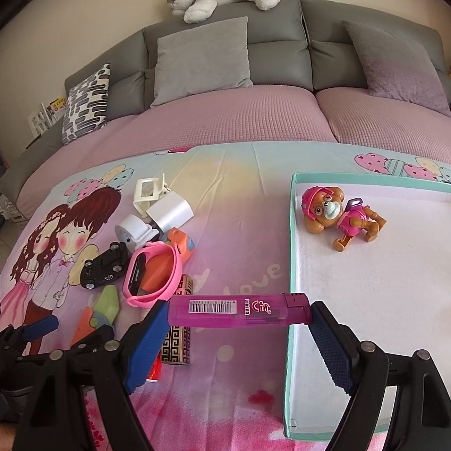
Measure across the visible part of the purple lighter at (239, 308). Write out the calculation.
True size: about 1.8 cm
Edges: (239, 295), (239, 327)
Apparent size = 327 - 295 = 32 px
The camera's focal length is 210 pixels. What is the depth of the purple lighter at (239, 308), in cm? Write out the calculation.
Distance = focal length * true size / apparent size = 210 * 1.8 / 32 = 11.8 cm
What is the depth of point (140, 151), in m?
0.439
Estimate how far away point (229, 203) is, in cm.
24.7
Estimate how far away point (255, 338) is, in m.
0.155
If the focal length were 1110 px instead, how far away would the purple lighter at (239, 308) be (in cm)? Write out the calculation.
Distance = focal length * true size / apparent size = 1110 * 1.8 / 32 = 62.4 cm
